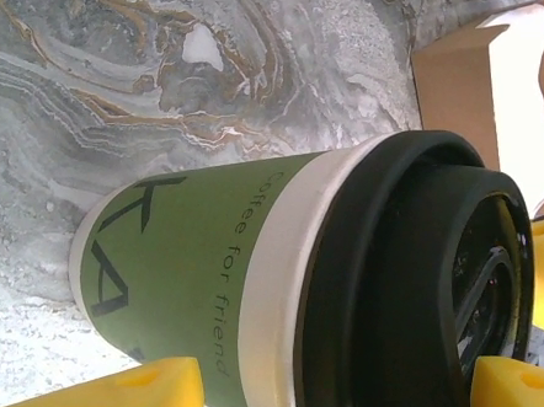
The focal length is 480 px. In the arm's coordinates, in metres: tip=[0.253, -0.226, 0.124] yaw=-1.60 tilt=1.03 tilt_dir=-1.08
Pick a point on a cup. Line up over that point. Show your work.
Cup: pixel (336, 287)
Going straight down, the gripper lands at: (336, 383)
Error right in the image ≈ -0.008 m
Error up in the image ≈ 0.021 m
Image right, in the arm's axes = (cos(yaw), sin(yaw)) = (cos(-1.60), sin(-1.60)) = (-0.029, -1.000)
Image up, in the arm's axes = (-sin(yaw), cos(yaw)) = (1.000, -0.029)
Move = error right × image right + error up × image up = -0.008 × (-0.029, -1.000) + 0.021 × (1.000, -0.029) = (0.021, 0.007) m
New position = tip + move = (0.253, -0.226) + (0.021, 0.007) = (0.274, -0.219) m
Distance to move = √(0.021² + 0.007²) = 0.022 m
Already lined up (within 0.02 m)? 0.022 ≥ 0.02, so no
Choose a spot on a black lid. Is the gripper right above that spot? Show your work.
Black lid: pixel (420, 272)
Going straight down, the gripper lands at: (336, 383)
Error right in the image ≈ 0.001 m
Error up in the image ≈ 0.023 m
Image right, in the arm's axes = (cos(yaw), sin(yaw)) = (cos(-1.60), sin(-1.60)) = (-0.029, -1.000)
Image up, in the arm's axes = (-sin(yaw), cos(yaw)) = (1.000, -0.029)
Move = error right × image right + error up × image up = 0.001 × (-0.029, -1.000) + 0.023 × (1.000, -0.029) = (0.023, -0.002) m
New position = tip + move = (0.253, -0.226) + (0.023, -0.002) = (0.276, -0.228) m
Distance to move = √(0.023² + (-0.002)²) = 0.023 m
Lined up (within 0.02 m)? 0.023 ≥ 0.02, so no
